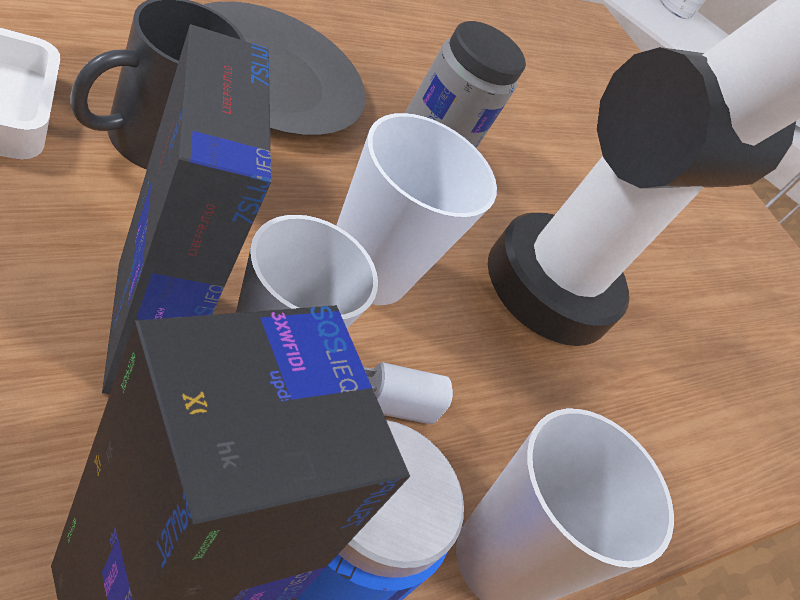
- How much is the distance from the surface at (434, 493) to the jar near (470, 80)? Round it.
- 0.38 m
- Compared with the cup near (582, 497), is the jar near (470, 80) closer to the camera? Return a boolean.
- False
- So how far away from us is the surface at (255, 133) in this picture? Round it.
- 0.36 m
- Please compare the surface at (238, 396) and the box near (196, 188) and say which is nearer to the camera.
- The surface at (238, 396)
- Give the depth of the surface at (394, 99) relative to the camera. Round it.
- 0.76 m
